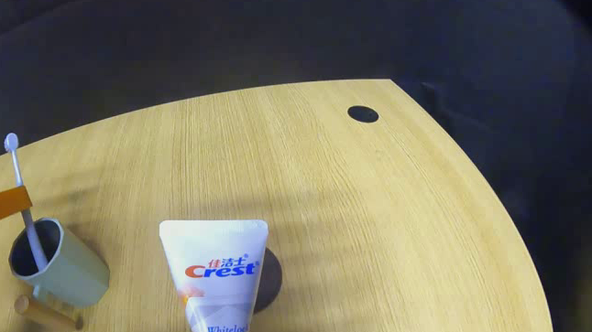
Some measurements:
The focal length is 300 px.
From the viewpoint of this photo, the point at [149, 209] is thirty-two centimetres away.
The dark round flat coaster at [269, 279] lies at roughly twenty-five centimetres from the camera.
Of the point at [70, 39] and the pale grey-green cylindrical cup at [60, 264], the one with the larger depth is the point at [70, 39].
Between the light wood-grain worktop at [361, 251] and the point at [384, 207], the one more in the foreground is the light wood-grain worktop at [361, 251].
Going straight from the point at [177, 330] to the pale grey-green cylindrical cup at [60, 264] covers thirteen centimetres.
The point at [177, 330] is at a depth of twenty-one centimetres.
